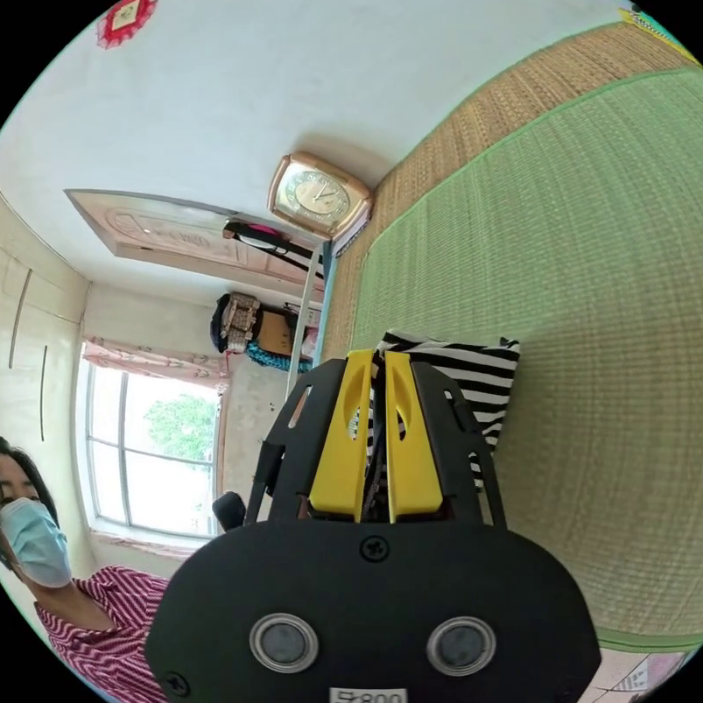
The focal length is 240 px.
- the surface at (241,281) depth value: 246 cm.
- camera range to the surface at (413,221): 70 cm.
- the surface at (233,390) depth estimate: 349 cm.
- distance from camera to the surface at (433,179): 63 cm.
